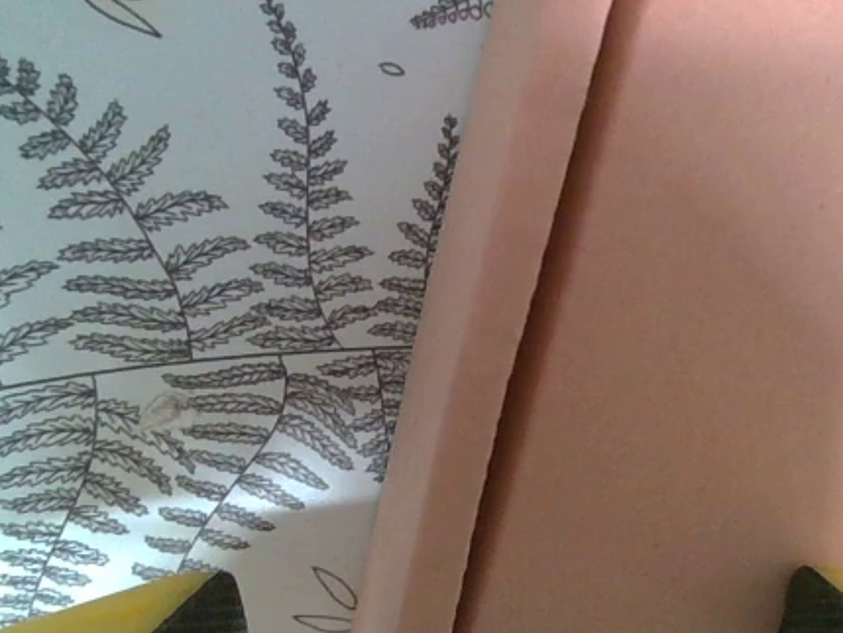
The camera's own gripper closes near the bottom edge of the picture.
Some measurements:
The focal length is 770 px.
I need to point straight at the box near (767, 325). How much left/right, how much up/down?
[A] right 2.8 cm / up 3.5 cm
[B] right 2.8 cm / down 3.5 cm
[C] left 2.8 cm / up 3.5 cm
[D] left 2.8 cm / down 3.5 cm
A
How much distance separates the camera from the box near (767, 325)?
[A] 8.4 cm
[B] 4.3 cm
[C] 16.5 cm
A
